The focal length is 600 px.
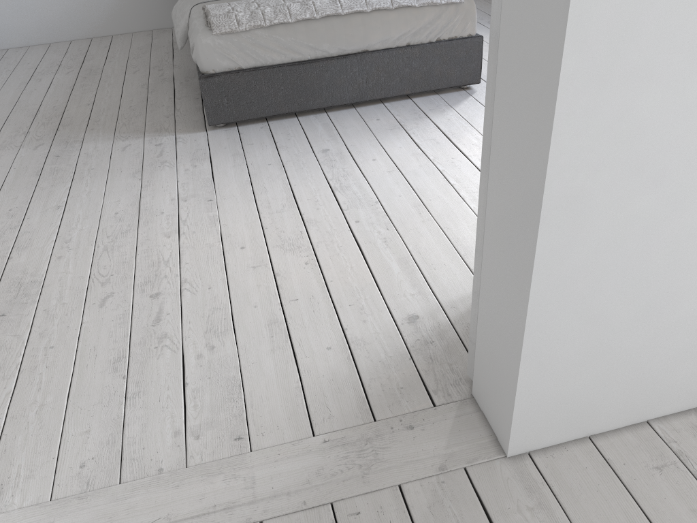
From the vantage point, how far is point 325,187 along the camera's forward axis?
2.80 metres

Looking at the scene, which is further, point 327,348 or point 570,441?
point 327,348

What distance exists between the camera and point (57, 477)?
5.25ft

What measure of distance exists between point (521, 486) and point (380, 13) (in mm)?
2643

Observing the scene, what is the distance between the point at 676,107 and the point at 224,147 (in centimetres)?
252

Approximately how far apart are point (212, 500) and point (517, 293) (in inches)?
35.6

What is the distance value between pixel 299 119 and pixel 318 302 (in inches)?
66.0

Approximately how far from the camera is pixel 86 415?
5.81 ft

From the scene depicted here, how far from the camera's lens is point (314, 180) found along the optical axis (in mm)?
2867

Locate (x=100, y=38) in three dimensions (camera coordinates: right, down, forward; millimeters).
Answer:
(-2166, -1928, 5271)

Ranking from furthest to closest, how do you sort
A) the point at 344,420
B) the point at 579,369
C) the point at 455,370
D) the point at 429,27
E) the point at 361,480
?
1. the point at 429,27
2. the point at 455,370
3. the point at 344,420
4. the point at 361,480
5. the point at 579,369

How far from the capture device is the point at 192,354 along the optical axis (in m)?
1.95

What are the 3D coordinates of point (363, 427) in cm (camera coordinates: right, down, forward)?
(4, 46, 167)

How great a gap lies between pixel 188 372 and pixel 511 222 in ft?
3.70

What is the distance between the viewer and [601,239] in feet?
3.97

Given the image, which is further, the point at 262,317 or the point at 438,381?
the point at 262,317

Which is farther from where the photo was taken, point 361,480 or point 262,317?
point 262,317

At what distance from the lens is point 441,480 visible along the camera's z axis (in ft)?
4.98

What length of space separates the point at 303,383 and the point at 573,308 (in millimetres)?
847

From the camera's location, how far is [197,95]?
12.9 feet

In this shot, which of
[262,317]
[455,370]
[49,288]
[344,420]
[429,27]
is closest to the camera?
[344,420]

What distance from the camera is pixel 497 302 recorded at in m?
1.42

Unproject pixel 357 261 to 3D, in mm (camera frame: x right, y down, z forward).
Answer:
(32, 9, 2305)
